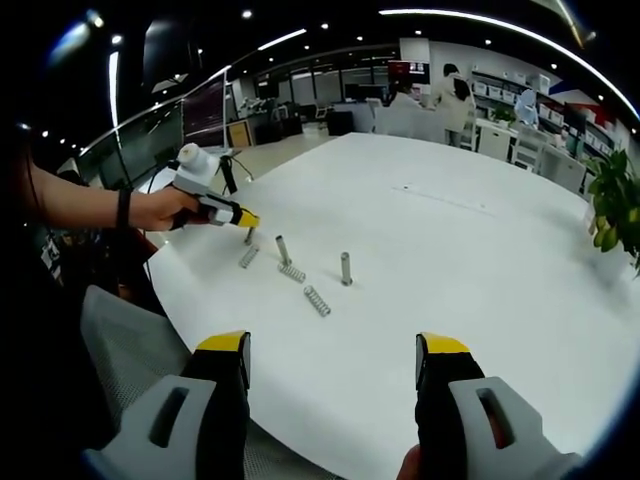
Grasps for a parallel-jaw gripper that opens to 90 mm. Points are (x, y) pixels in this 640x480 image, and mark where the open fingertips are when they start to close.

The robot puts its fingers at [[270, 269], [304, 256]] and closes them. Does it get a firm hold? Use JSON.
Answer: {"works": false, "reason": "misses"}

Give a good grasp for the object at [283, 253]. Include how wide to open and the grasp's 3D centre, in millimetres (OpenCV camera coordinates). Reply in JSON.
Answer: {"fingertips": [[267, 257], [300, 246]], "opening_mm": 58, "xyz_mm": [-74, 13, 348]}

